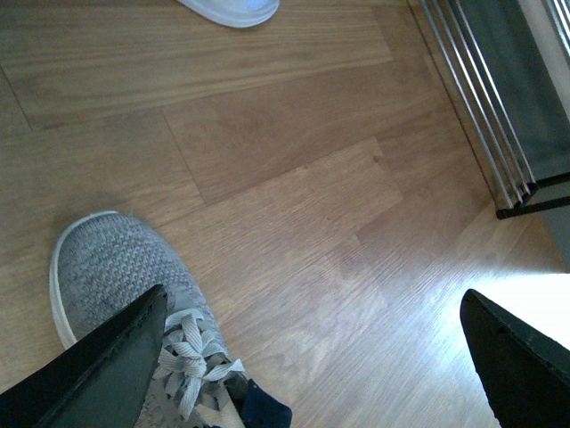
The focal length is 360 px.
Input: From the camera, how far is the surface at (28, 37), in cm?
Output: 30 centimeters
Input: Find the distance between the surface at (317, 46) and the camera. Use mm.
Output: 535 millimeters
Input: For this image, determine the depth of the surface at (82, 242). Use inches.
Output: 10 inches
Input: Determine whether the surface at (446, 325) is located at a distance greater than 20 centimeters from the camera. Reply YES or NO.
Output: YES
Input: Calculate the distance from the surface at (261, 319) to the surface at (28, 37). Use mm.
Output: 327 millimeters
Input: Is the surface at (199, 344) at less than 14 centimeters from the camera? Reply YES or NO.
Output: NO
